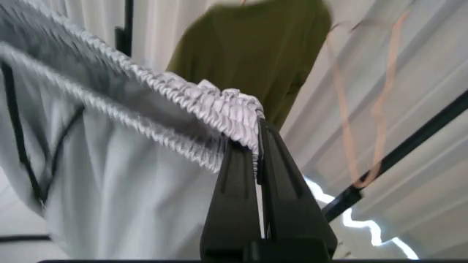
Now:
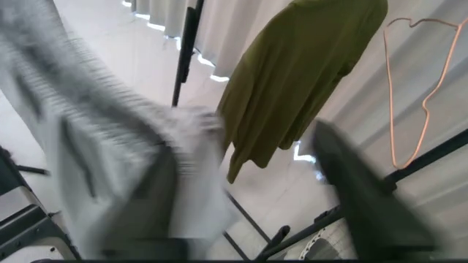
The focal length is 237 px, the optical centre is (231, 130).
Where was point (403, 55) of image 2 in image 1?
[347, 57]
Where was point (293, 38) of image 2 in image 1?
[231, 53]
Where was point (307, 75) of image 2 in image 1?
[255, 91]
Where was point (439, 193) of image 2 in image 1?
[400, 183]
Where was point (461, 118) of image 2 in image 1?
[407, 111]
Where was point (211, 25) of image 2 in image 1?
[156, 44]
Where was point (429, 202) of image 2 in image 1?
[393, 194]
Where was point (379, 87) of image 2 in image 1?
[330, 90]
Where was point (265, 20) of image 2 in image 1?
hidden
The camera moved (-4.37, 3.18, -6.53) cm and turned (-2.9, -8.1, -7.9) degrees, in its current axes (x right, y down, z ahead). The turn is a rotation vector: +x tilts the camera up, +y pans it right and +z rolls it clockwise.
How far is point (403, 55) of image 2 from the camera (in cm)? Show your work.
In image 1: (347, 57)
Lens distortion: small
With the camera's turn undone = (347, 57) rotated by (2.9, 8.1, 7.9) degrees = (405, 57)
Parallax in x = 405 - 403 = 2 px, too small to triangulate
Depth ≈ 92.2 cm
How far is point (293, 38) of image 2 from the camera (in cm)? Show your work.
In image 1: (231, 53)
Lens distortion: small
With the camera's turn undone = (231, 53) rotated by (2.9, 8.1, 7.9) degrees = (277, 41)
Parallax in x = 277 - 293 = -16 px
Pixels from centre = 277 - 231 = 46 px
Depth = (focal length · move right - pixels from centre · move ahead) / parallax = (237 · (-4.37) - 46 · (-6.53)) / (-16) = (-1035.69 - (-300.38)) / (-16) = -735.31 / (-16) = 46.0 cm
